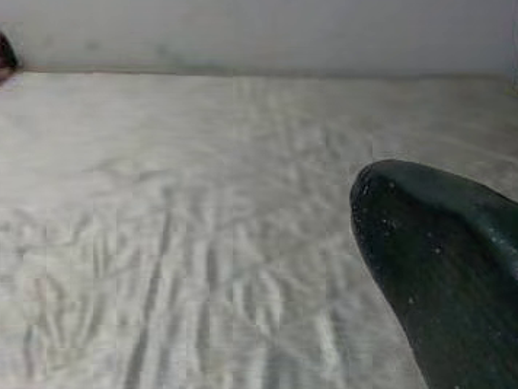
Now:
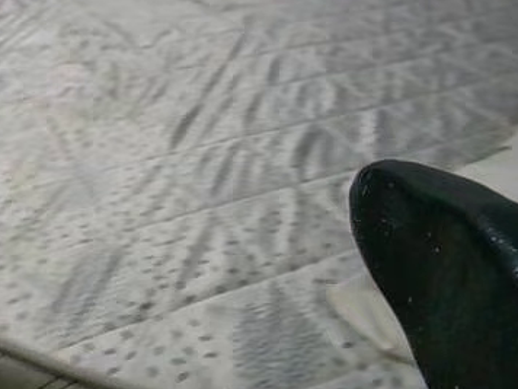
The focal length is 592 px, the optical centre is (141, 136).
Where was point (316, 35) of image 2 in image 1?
[240, 208]
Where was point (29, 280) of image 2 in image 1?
out of view
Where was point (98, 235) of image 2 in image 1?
out of view
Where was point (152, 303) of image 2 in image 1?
out of view
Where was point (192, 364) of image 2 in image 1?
out of view
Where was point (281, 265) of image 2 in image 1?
out of view
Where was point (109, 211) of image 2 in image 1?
out of view
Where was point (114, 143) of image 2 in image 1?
out of view
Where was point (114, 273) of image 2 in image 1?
out of view
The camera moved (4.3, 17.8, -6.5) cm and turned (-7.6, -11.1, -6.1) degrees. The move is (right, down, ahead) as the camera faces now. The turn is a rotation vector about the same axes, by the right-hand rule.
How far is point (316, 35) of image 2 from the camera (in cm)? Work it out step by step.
Same point in image 1: (240, 208)
Lens distortion: small
Without the rotation = (240, 208) rotated by (7.6, 11.1, 6.1) degrees = (357, 148)
Disparity in y = 148 − 35 = 113 px
Pixels from centre = 148 − 136 = 12 px
Depth = (focal length × move down − pixels from centre × move ahead) ÷ disparity = (592 × 17.8 − 12 × (-6.5)) ÷ 113 = (10537.6 − (-78)) ÷ 113 = 10615.6 ÷ 113 = 93.9 cm
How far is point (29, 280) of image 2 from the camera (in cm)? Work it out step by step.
Same point in image 1: out of view, so can't triangulate
Depth ≈ 49.8 cm
